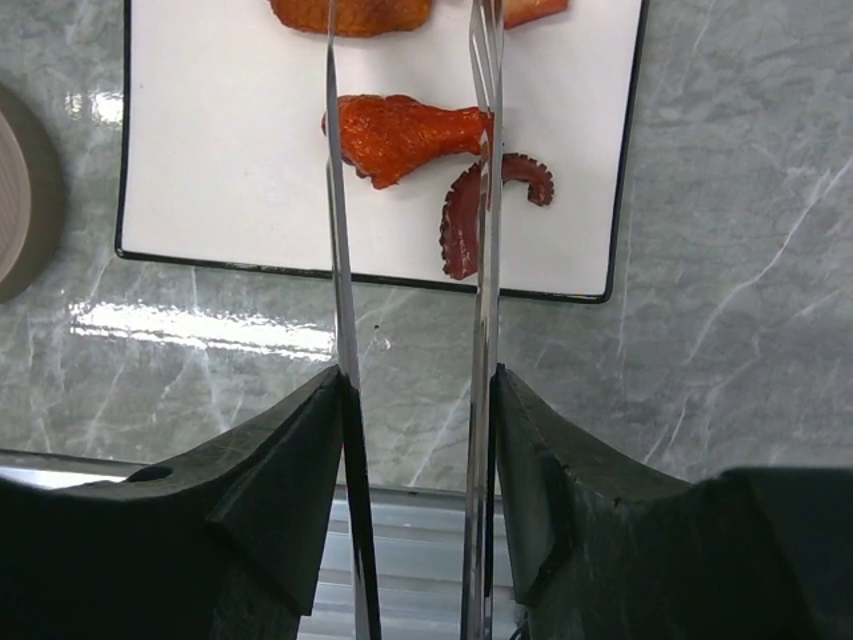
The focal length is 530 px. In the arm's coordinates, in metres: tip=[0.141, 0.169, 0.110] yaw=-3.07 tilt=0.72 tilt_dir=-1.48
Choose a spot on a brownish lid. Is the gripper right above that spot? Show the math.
Brownish lid: at (31, 174)
Where the gripper would land: (431, 321)
Offset right in the picture ≈ -0.172 m
Offset up in the picture ≈ 0.068 m
Picture right, in the arm's axes = (cos(yaw), sin(yaw)) = (cos(-3.07), sin(-3.07)) = (-0.997, -0.072)
Picture up, in the arm's axes = (-sin(yaw), cos(yaw)) = (0.072, -0.997)
Move = offset right × picture right + offset up × picture up = -0.172 × (-0.997, -0.072) + 0.068 × (0.072, -0.997) = (0.176, -0.055) m
New position = tip + move = (0.141, 0.169) + (0.176, -0.055) = (0.317, 0.114) m
Distance to move = √(0.176² + (-0.055)²) = 0.184 m
Lined up (within 0.02 m)? 0.184 ≥ 0.02, so no
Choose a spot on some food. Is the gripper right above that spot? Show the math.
Food: at (392, 134)
Where the gripper would land: (431, 321)
Offset right in the picture ≈ -0.013 m
Offset up in the picture ≈ 0.080 m
Picture right, in the arm's axes = (cos(yaw), sin(yaw)) = (cos(-3.07), sin(-3.07)) = (-0.997, -0.072)
Picture up, in the arm's axes = (-sin(yaw), cos(yaw)) = (0.072, -0.997)
Move = offset right × picture right + offset up × picture up = -0.013 × (-0.997, -0.072) + 0.080 × (0.072, -0.997) = (0.019, -0.079) m
New position = tip + move = (0.141, 0.169) + (0.019, -0.079) = (0.160, 0.090) m
Distance to move = √(0.019² + (-0.079)²) = 0.081 m
Lined up (within 0.02 m)? 0.081 ≥ 0.02, so no
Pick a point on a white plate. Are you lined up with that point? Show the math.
White plate: at (223, 172)
Where the gripper would land: (431, 321)
Offset right in the picture ≈ -0.088 m
Offset up in the picture ≈ 0.068 m
Picture right, in the arm's axes = (cos(yaw), sin(yaw)) = (cos(-3.07), sin(-3.07)) = (-0.997, -0.072)
Picture up, in the arm's axes = (-sin(yaw), cos(yaw)) = (0.072, -0.997)
Move = offset right × picture right + offset up × picture up = -0.088 × (-0.997, -0.072) + 0.068 × (0.072, -0.997) = (0.093, -0.061) m
New position = tip + move = (0.141, 0.169) + (0.093, -0.061) = (0.234, 0.108) m
Distance to move = √(0.093² + (-0.061)²) = 0.111 m
Lined up (within 0.02 m)? 0.111 ≥ 0.02, so no
